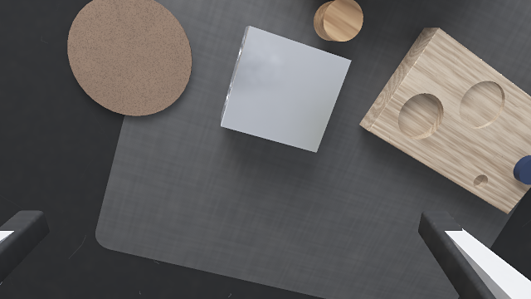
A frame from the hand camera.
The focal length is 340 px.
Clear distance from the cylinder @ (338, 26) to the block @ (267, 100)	0.01 metres
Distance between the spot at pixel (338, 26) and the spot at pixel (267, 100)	0.07 metres
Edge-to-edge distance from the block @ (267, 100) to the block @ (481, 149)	0.04 metres
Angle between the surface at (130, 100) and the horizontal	0°
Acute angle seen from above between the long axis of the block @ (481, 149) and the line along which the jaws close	31°
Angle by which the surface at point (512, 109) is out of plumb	90°
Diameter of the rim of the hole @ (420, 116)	0.04 metres
